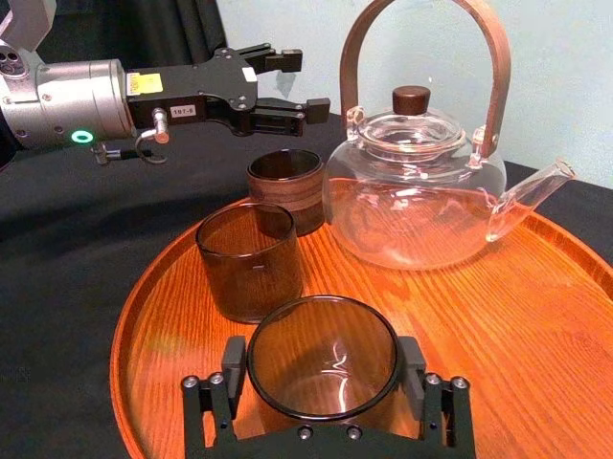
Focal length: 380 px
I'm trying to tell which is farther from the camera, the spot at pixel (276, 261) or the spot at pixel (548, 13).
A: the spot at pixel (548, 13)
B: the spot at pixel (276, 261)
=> A
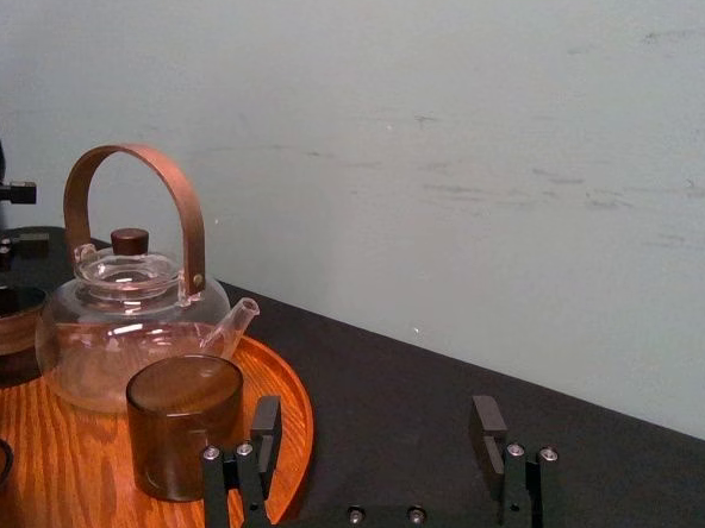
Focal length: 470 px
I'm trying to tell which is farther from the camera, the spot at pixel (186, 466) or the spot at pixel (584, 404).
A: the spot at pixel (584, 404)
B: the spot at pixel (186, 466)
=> A
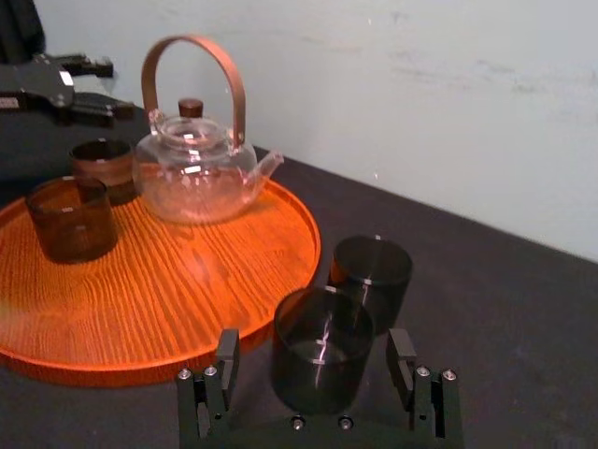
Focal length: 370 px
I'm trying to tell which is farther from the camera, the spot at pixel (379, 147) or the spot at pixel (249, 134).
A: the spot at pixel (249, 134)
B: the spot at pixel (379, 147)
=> A
